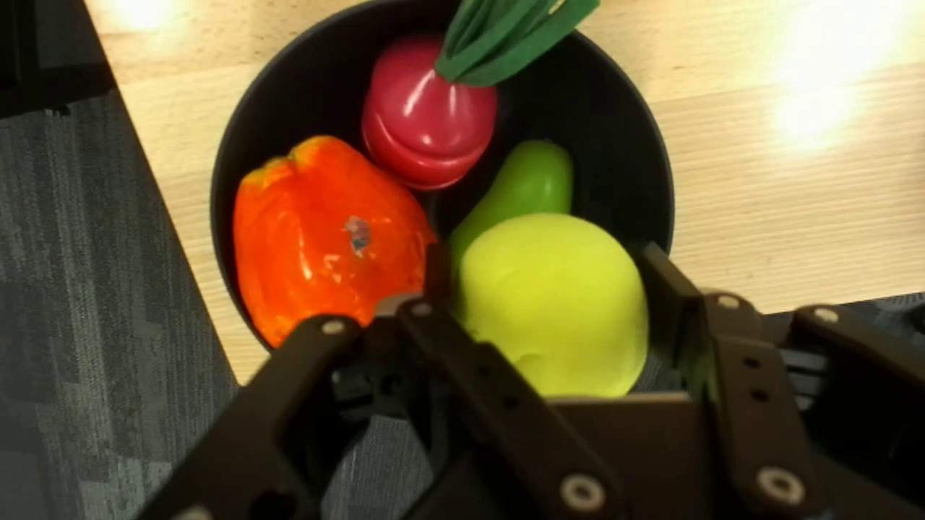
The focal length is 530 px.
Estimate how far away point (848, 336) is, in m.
0.110
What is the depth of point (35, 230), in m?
1.063
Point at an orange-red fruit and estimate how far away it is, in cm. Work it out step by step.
Position in the image: (325, 238)
Endpoints: (239, 288), (407, 190)
Size in the image = sqrt((407 - 239)^2 + (288 - 190)^2) = 194 px
Actual size: about 7.0 cm
Depth = focal length * actual size / size in the image = 530 * 7.0 / 194 = 19.1 cm
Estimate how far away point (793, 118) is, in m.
0.245
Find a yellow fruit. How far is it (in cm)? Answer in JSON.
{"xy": [553, 311], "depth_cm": 13.6}
